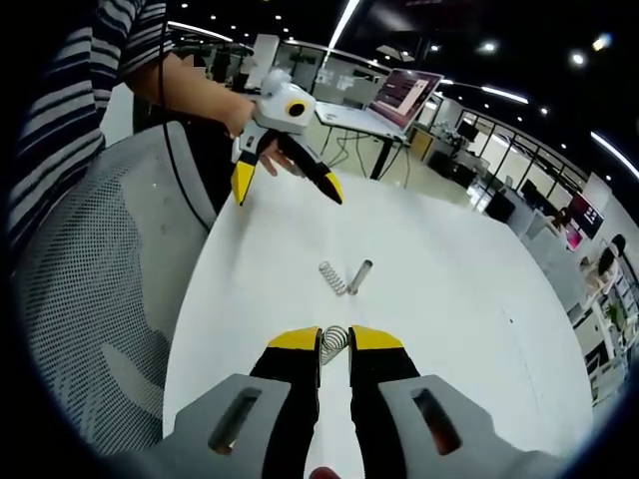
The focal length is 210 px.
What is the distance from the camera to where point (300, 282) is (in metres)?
0.271

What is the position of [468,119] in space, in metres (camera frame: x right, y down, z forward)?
(4.004, -3.367, 4.375)

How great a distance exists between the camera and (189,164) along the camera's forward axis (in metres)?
0.249

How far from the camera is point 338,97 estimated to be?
4.529m

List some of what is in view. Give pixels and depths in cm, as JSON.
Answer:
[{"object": "spring", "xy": [335, 338], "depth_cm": 11.9}]

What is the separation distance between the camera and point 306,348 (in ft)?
0.278

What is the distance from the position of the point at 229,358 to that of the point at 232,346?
1.4 centimetres

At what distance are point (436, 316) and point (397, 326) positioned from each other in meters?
0.081

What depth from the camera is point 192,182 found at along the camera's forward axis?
26.1cm

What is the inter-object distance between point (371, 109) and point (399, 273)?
70.7 cm

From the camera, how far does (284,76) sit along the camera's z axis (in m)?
0.221

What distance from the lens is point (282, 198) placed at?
41.4cm

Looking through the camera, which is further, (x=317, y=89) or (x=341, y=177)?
(x=317, y=89)

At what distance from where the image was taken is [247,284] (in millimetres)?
245

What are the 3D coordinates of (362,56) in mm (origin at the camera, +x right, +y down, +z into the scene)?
(896, -4715, 3977)

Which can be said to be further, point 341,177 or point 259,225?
point 341,177

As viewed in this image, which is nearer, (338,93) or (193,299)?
(193,299)

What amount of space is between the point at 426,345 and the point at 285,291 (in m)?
0.205
